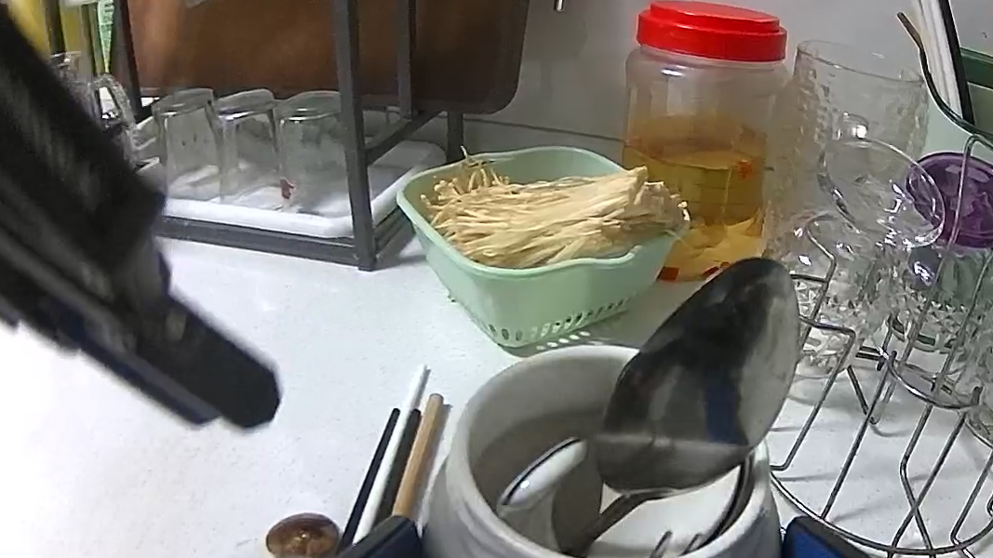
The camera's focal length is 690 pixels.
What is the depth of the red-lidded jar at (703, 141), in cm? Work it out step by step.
Real size ≈ 8.9 cm
Opposite edges: (624, 133), (767, 149)
Size in pixels = √((767 − 624)² + (149 − 133)²) = 144 px
Depth = focal length × real size / size in pixels = 690 × 8.9 / 144 = 42.6 cm
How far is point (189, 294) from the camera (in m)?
0.394
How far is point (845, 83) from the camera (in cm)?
34.0
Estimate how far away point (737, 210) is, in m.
0.422
